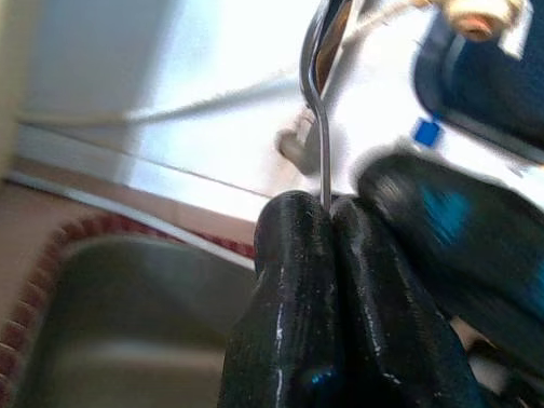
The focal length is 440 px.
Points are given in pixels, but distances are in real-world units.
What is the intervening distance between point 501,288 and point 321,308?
0.123 ft

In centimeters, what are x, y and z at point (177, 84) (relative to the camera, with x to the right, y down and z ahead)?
(-9.8, -12.4, 46.1)

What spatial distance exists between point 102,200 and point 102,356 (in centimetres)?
15.9

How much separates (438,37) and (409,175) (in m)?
0.476

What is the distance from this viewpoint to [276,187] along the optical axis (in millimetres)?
541

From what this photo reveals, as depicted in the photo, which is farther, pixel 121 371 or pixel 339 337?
pixel 121 371

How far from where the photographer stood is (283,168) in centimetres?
53.3

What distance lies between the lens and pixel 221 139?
1.635ft

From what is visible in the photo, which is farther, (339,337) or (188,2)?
(188,2)

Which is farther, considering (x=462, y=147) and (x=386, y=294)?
(x=462, y=147)

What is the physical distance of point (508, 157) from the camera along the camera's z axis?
0.580m

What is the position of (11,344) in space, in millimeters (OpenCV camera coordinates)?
(-148, 80, 256)

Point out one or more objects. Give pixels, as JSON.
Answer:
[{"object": "spoon", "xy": [323, 68]}]

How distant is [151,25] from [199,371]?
1.211 feet

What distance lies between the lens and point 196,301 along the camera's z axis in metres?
0.471

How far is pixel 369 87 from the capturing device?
0.521 meters

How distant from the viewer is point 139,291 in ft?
1.464

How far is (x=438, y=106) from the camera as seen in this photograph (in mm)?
529
